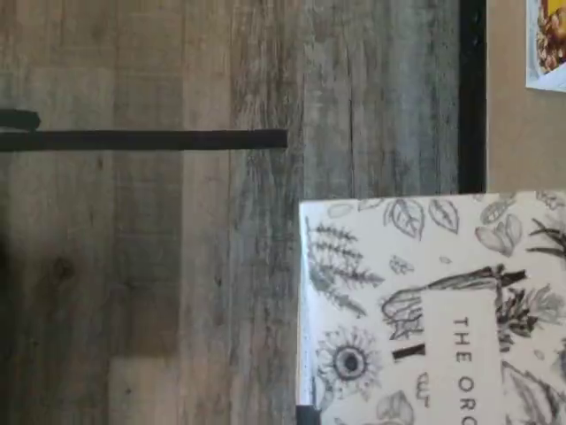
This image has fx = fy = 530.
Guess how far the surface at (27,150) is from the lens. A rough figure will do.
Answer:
Around 52cm.
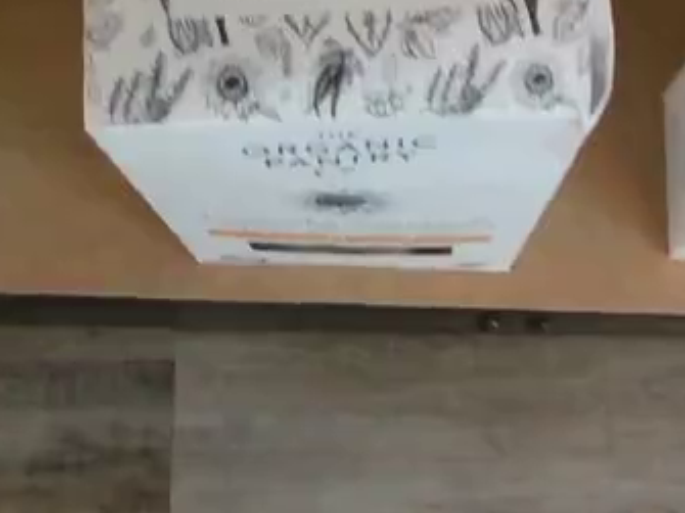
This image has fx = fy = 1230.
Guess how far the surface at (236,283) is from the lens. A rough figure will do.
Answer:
Around 47cm.
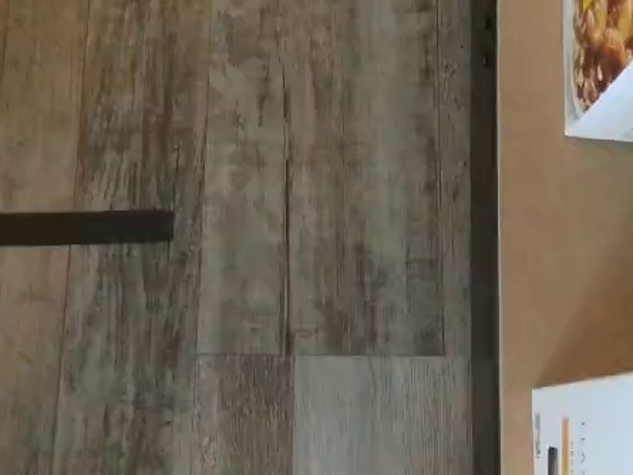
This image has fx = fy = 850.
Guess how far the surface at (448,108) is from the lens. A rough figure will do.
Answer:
Around 49cm.
